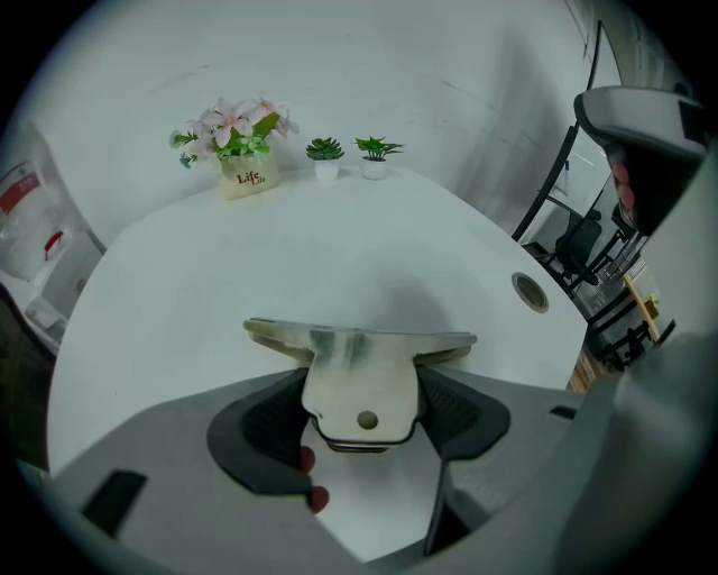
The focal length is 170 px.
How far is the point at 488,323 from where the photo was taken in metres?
0.137

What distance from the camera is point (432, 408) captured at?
0.082 m

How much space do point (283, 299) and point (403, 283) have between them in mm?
111

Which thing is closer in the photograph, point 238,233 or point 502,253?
point 238,233

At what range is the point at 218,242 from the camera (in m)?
0.182

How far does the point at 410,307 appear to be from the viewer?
0.470 feet

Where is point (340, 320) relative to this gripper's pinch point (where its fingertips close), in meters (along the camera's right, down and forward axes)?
(-0.024, -0.027, 0.021)

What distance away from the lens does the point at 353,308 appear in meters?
0.138

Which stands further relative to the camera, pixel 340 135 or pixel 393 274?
pixel 340 135

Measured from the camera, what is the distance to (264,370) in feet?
0.330

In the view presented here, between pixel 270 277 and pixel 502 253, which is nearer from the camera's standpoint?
pixel 270 277

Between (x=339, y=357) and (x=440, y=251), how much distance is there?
0.175 metres

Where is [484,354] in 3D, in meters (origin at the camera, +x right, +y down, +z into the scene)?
(0.103, 0.057, 0.118)

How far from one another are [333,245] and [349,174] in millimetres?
286

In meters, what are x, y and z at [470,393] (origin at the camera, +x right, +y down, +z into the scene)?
(0.054, 0.053, 0.066)

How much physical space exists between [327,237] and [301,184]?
20.6cm

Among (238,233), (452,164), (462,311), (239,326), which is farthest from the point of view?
(452,164)

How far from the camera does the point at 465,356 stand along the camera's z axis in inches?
4.61

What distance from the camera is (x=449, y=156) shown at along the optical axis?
0.523 m

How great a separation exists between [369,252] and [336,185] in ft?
0.708

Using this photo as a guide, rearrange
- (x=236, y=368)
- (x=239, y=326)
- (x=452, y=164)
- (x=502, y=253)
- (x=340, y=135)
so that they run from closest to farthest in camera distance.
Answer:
(x=236, y=368) → (x=239, y=326) → (x=502, y=253) → (x=340, y=135) → (x=452, y=164)

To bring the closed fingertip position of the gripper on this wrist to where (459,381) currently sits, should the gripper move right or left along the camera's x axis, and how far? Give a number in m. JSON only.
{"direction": "right", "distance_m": 0.047}

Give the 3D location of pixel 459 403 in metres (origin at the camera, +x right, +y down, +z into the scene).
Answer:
(0.048, 0.057, 0.066)

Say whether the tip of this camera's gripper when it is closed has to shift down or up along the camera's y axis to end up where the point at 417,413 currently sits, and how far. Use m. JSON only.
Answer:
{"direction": "down", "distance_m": 0.017}

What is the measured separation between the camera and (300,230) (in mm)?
202

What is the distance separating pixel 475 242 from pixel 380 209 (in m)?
0.155

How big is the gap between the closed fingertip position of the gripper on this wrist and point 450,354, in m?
0.061
